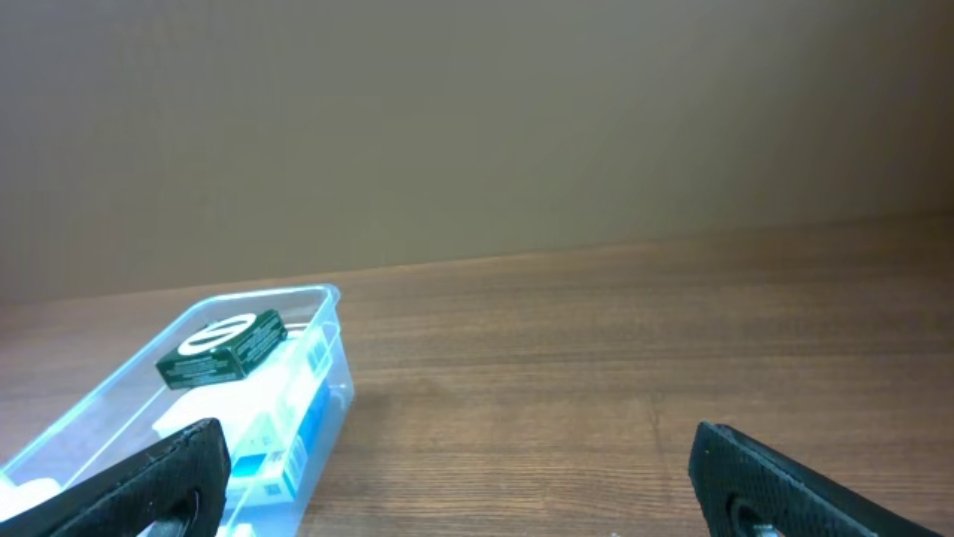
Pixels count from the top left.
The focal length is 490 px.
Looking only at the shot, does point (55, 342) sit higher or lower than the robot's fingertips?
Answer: higher
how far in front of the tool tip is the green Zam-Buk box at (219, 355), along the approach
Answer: about 20.0 cm
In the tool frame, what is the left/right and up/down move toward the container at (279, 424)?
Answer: left by 12.3 cm / down by 14.5 cm
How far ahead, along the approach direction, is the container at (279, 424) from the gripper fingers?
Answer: about 16.3 cm
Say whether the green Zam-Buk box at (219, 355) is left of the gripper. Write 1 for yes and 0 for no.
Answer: 1
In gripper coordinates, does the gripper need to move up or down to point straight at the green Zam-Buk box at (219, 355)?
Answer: down
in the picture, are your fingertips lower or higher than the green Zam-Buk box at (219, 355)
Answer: lower
